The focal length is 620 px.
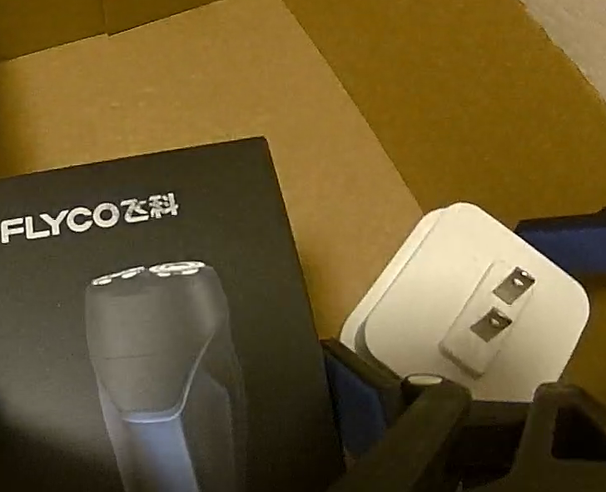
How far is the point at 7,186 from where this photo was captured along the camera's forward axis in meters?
0.137

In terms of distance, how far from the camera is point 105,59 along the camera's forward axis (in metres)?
0.314

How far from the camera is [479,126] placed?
0.241 m

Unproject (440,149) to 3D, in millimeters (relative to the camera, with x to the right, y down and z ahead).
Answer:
(63, -41, 272)

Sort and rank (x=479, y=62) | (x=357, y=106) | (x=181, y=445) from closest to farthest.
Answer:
1. (x=181, y=445)
2. (x=479, y=62)
3. (x=357, y=106)

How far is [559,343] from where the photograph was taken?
164mm

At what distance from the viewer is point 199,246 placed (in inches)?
5.52

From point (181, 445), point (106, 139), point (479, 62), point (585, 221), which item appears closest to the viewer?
point (181, 445)

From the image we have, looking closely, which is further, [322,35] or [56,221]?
[322,35]

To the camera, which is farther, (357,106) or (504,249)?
(357,106)

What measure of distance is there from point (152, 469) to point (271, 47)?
0.879 ft

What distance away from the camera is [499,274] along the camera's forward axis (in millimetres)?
170

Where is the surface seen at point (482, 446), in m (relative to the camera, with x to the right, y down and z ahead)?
(0.031, 0.033, 0.096)

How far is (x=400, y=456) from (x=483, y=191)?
0.628ft

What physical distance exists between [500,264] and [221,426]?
9.1cm

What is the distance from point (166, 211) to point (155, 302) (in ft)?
0.075

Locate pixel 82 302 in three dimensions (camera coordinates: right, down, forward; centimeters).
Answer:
(-4.8, 1.3, 13.0)

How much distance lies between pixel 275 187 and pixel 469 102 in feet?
0.411

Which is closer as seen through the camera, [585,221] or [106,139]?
[585,221]

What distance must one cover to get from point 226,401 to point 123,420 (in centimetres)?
2.2

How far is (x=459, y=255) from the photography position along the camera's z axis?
0.171m

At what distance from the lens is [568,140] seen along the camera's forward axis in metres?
0.197

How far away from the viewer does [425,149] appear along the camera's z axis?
28.4 centimetres
